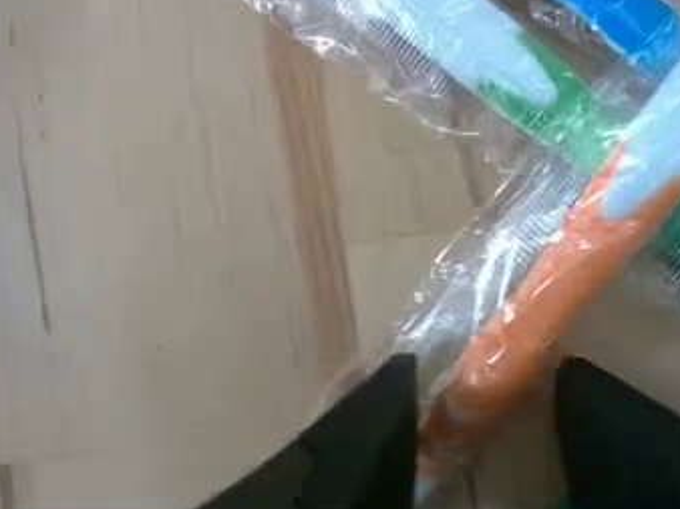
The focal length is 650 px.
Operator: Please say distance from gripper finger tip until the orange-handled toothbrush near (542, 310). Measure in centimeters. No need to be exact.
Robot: 2 cm
